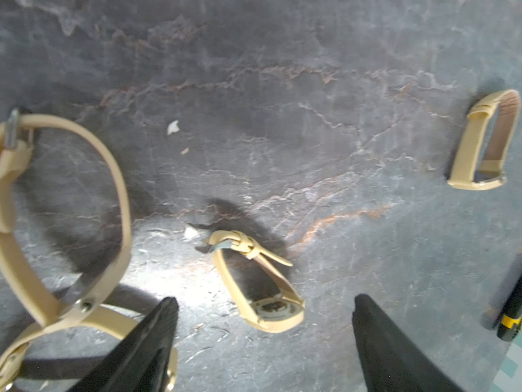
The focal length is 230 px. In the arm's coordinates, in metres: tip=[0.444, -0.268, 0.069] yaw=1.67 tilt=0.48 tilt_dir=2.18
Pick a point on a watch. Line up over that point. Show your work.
Watch: pixel (265, 301)
Where the gripper would land: (229, 248)
Error right in the image ≈ 0.022 m
Error up in the image ≈ -0.042 m
Image right, in the arm's axes = (cos(yaw), sin(yaw)) = (cos(1.67), sin(1.67)) = (-0.099, 0.995)
Image up, in the arm's axes = (-sin(yaw), cos(yaw)) = (-0.995, -0.099)
Move = error right × image right + error up × image up = 0.022 × (-0.099, 0.995) + (-0.042) × (-0.995, -0.099) = (0.040, 0.026) m
New position = tip + move = (0.444, -0.268) + (0.040, 0.026) = (0.484, -0.242) m
Length of the move = √(0.040² + 0.026²) = 0.048 m
Lined up to begin with (within 0.02 m)? 0.048 ≥ 0.02, so no
